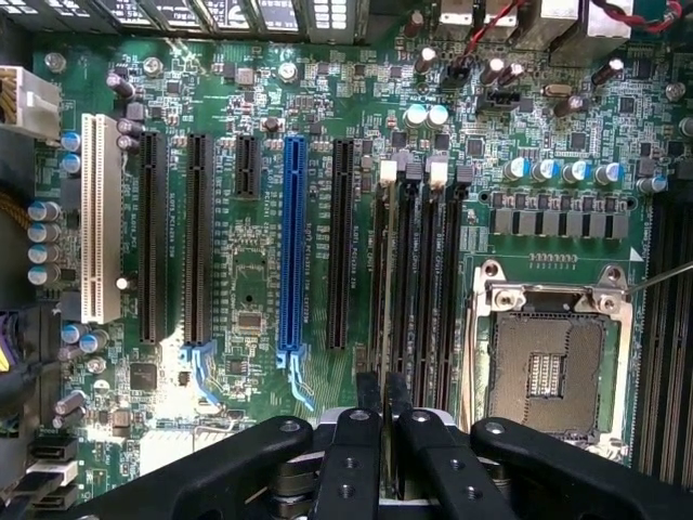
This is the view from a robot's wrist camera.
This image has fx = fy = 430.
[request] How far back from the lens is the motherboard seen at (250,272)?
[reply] Approximately 188 millimeters
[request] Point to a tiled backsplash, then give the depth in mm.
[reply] No tiled backsplash visible
